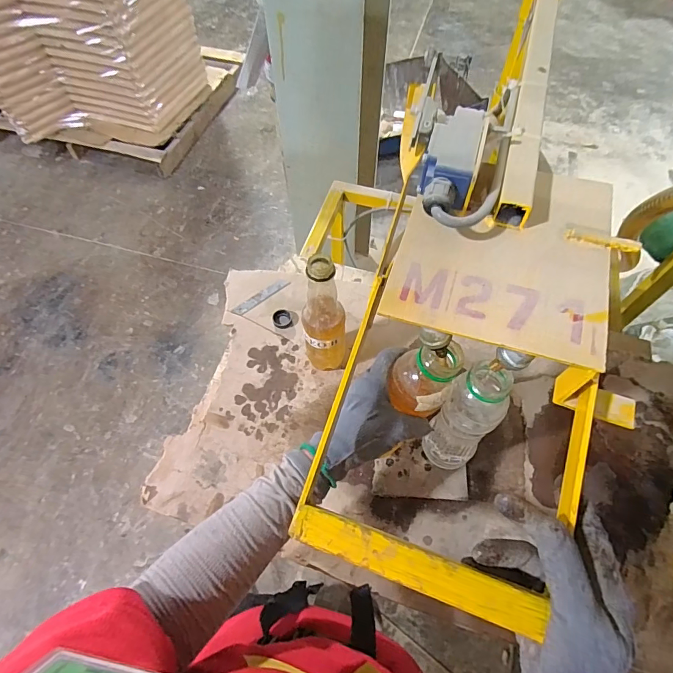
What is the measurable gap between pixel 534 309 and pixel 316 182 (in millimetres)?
894

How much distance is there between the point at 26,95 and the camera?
71.60 inches

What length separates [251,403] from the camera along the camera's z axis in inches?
23.00

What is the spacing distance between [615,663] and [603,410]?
166 mm

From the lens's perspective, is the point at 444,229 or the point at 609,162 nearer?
the point at 444,229

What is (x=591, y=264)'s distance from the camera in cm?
32.2

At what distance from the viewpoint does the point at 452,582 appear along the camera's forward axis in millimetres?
273

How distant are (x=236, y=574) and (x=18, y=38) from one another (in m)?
2.339

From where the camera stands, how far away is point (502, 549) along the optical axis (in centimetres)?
29.1

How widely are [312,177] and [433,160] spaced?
2.696ft

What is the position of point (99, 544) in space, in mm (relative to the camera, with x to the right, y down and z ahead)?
(-677, 593, 1191)

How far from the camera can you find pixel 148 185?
6.272 feet

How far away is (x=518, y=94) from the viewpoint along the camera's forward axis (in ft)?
1.304

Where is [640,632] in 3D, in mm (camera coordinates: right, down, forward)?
(326, 317, 447)

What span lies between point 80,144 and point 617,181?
2540 millimetres

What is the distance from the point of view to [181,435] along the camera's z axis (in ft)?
1.831

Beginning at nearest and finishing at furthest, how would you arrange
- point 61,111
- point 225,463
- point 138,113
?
point 225,463 < point 61,111 < point 138,113

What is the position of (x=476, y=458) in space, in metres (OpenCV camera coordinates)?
(0.183, 0.160, 0.548)

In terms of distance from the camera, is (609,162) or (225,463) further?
(609,162)

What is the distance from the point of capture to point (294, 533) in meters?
0.294

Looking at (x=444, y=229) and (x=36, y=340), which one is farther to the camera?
(x=36, y=340)

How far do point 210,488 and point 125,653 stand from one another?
0.869 ft

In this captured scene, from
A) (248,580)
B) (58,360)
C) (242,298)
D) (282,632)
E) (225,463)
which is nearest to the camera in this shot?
(248,580)
